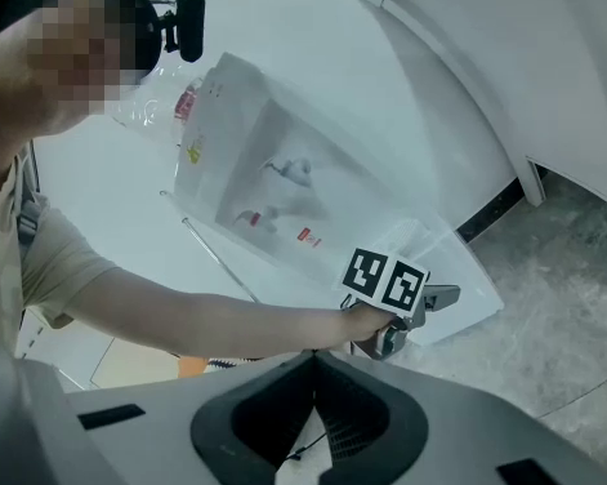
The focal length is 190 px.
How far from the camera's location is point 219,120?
253 mm

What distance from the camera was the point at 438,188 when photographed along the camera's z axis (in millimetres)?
527

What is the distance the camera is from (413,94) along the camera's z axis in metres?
0.40

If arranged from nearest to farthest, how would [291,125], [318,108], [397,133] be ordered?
[318,108] < [291,125] < [397,133]

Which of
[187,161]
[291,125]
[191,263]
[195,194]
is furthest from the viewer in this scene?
[191,263]

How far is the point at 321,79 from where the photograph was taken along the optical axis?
1.397 ft

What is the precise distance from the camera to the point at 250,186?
33.7 centimetres

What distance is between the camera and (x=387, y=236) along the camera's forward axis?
34.4cm

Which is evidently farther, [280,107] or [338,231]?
[338,231]

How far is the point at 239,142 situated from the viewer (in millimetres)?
270

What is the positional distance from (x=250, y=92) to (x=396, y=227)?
315 mm

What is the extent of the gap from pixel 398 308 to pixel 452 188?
54.1 cm

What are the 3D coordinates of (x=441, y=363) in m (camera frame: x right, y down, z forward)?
(0.431, 0.374, 0.462)

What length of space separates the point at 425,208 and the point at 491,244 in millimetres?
532

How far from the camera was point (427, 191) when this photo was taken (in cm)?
54.1

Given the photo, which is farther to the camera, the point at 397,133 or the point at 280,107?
the point at 397,133

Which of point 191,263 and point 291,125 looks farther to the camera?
point 191,263

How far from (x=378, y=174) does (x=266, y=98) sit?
0.19 meters

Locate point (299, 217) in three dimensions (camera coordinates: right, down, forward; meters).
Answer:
(-0.008, -0.048, 0.370)

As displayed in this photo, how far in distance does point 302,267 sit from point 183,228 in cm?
66.2

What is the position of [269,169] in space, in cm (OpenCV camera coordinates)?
(-5.7, -12.3, 32.0)

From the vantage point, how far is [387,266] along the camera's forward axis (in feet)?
0.66

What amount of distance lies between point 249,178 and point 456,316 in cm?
65.2
